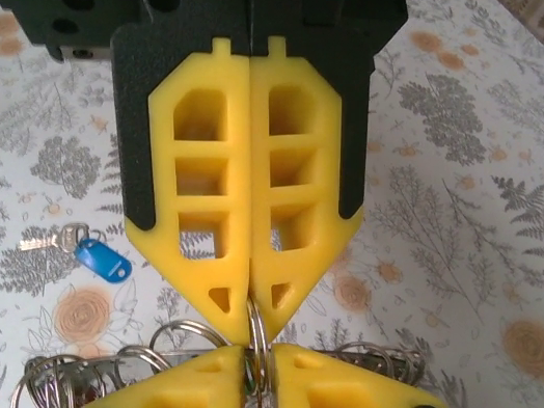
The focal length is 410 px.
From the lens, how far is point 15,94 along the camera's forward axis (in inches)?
15.30

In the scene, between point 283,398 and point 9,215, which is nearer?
point 283,398

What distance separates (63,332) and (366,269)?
23.5cm

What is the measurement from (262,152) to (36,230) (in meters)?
0.301

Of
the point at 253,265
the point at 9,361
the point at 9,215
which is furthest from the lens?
the point at 9,215

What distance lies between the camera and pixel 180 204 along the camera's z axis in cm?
8.0

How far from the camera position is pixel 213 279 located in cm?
8.5

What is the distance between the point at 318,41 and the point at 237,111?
0.073 ft

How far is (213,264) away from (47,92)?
397mm

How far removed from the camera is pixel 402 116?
433mm

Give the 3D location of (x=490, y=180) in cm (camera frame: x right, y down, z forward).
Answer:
(21.2, -2.3, 40.1)

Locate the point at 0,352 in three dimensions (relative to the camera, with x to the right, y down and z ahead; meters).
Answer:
(-0.187, 0.102, 0.267)

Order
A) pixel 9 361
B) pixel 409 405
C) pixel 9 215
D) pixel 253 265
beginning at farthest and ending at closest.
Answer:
pixel 9 215 → pixel 9 361 → pixel 253 265 → pixel 409 405

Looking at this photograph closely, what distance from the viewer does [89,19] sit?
0.095m

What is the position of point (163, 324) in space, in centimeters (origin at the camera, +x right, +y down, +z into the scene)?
(-7.9, 8.8, 29.1)

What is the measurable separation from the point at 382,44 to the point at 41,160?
33.0 centimetres

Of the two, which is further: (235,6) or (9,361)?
(9,361)

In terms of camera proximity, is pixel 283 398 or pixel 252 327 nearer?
pixel 283 398

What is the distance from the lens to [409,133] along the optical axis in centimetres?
42.2

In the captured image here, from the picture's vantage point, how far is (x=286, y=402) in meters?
0.065

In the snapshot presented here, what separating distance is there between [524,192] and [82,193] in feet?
1.346

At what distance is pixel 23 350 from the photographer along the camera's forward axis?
269 millimetres

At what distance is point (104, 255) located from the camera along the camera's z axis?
30.8cm
